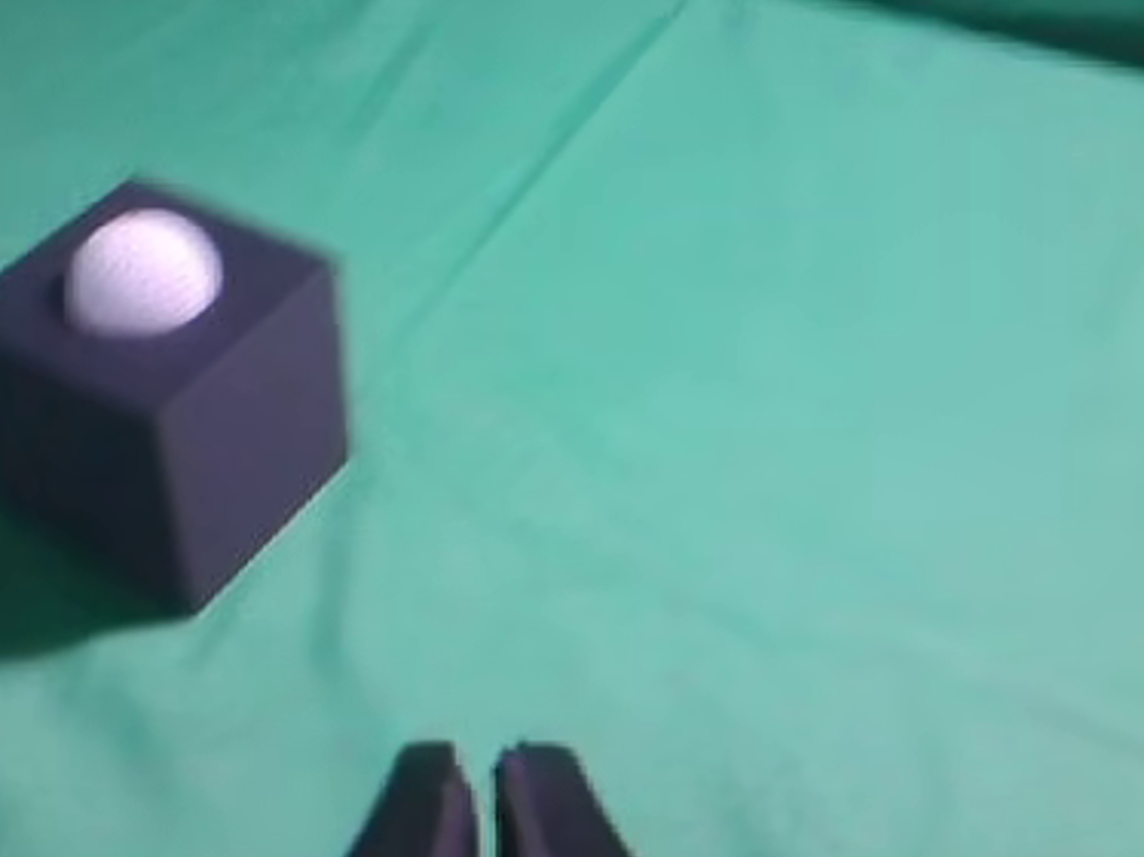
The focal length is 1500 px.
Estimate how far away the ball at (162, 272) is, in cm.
41.2
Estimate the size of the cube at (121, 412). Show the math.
Real size ~ 12.1 cm
Edges: (18, 516), (289, 246)
Size in the image = sqrt((289 - 18)**2 + (516 - 246)**2) = 383 px
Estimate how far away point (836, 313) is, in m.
0.54
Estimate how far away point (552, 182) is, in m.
0.61
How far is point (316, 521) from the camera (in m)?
0.47
